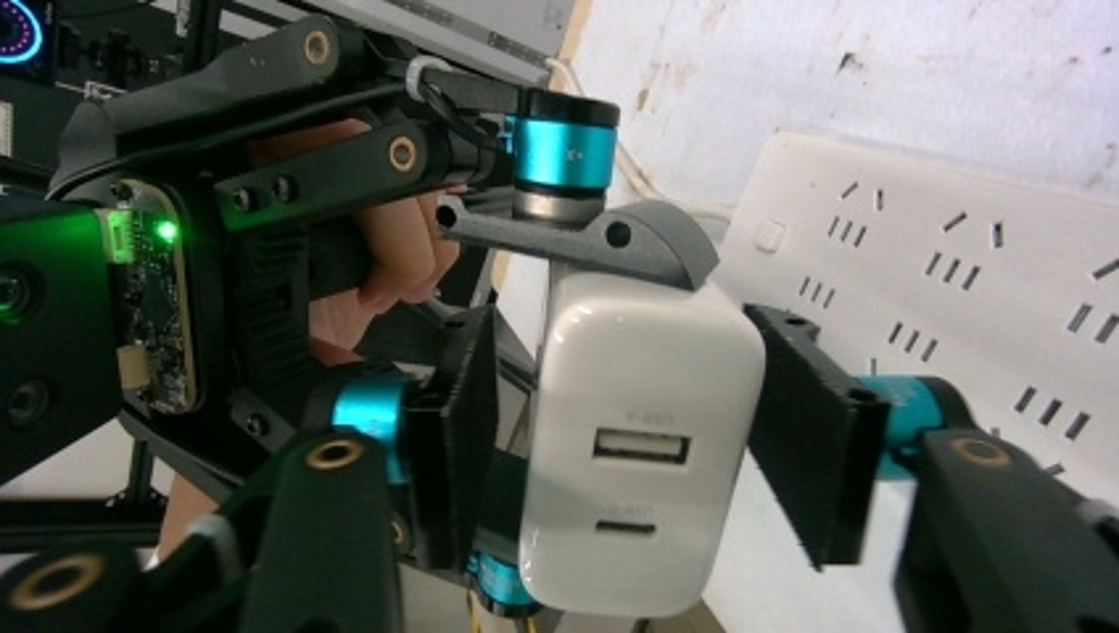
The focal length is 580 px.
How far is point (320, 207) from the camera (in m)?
0.08
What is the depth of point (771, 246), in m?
0.24
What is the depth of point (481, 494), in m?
0.09
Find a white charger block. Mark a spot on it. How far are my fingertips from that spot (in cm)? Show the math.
Where the fingertips would meet: pixel (604, 349), depth ≈ 11.2 cm
White charger block: pixel (655, 349), depth ≈ 5.7 cm
Forward = object depth - fingertip depth = 5.7 - 11.2 = -5.5 cm
Right of the fingertips ≈ 0.1 cm
Down from the fingertips ≈ -0.3 cm
Straight-line distance = √(forward² + right² + down²) = √((-5.5)² + 0.1² + (-0.3)²) = 5.5 cm
